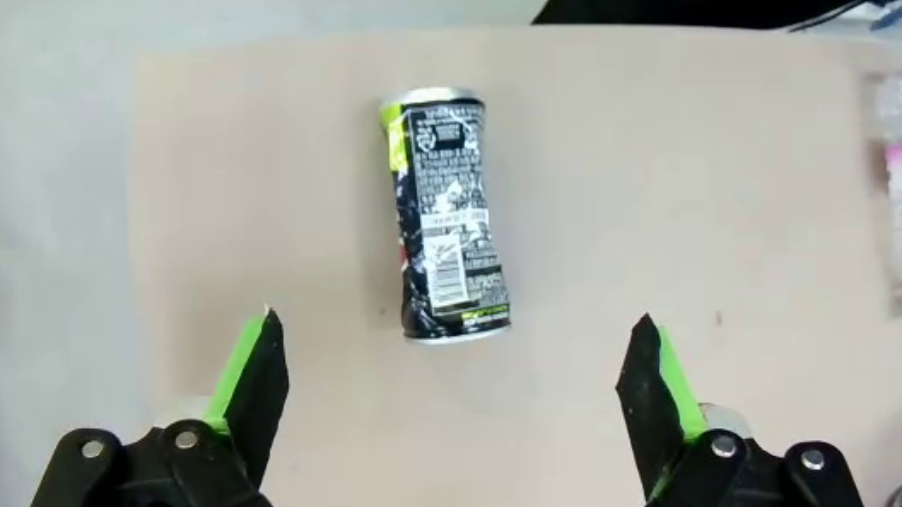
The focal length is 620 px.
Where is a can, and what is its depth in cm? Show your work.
Location: (453, 280)
Endpoints: (432, 87), (458, 340)
Apparent size = sqrt((458 - 432)^2 + (340 - 87)^2) = 254 px
Physical size: about 11.2 cm
Distance from the camera = focal length * physical size / apparent size = 620 * 11.2 / 254 = 27.3 cm
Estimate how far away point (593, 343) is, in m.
0.315
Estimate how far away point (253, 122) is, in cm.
31.3
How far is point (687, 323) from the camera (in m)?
0.320
